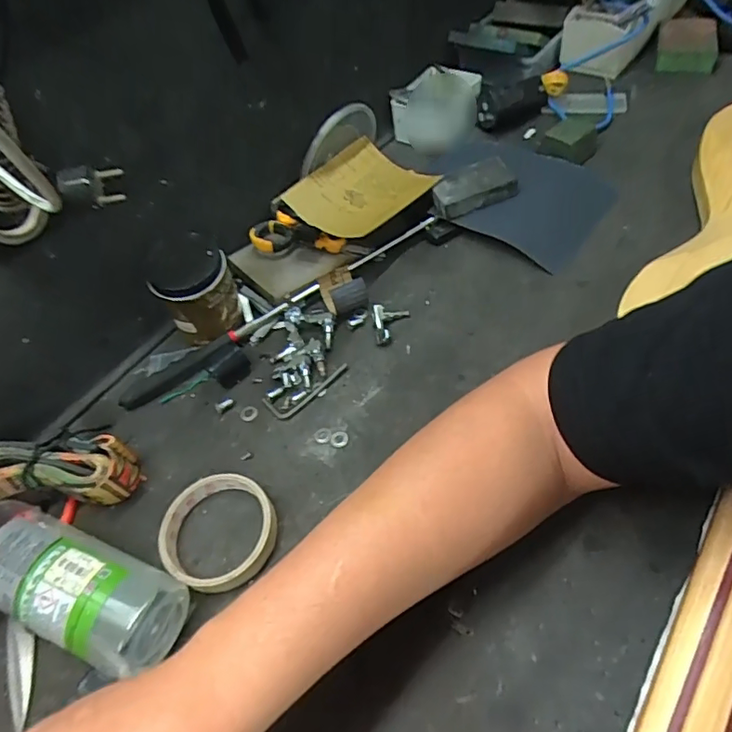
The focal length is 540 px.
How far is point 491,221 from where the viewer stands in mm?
561

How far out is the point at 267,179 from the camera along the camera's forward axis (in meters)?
0.615

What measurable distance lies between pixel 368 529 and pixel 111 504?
25.5 cm

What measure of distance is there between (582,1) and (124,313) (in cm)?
68.5

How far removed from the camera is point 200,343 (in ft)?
1.773

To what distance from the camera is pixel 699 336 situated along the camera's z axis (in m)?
0.275

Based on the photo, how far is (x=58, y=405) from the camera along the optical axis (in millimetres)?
489

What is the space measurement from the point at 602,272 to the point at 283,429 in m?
0.338

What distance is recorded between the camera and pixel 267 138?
576mm

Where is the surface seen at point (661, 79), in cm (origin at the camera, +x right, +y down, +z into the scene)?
(37.2, -36.0, 67.8)

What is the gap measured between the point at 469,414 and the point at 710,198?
347 millimetres

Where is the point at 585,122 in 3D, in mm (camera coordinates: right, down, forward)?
(262, -290, 642)

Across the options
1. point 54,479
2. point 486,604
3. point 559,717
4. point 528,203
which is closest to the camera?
point 559,717

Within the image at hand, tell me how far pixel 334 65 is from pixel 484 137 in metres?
0.197

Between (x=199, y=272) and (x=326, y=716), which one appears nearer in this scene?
(x=326, y=716)

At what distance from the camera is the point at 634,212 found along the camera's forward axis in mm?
560

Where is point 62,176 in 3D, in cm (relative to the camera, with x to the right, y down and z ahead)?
(-21.6, -13.4, 38.4)

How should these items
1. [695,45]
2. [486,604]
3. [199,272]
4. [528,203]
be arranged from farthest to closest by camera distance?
1. [695,45]
2. [528,203]
3. [199,272]
4. [486,604]

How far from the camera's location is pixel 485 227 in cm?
55.8

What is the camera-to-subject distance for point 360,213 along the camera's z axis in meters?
0.563

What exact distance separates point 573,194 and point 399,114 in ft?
0.786

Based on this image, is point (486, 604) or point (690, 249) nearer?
point (486, 604)

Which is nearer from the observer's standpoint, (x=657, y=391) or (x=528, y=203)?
(x=657, y=391)
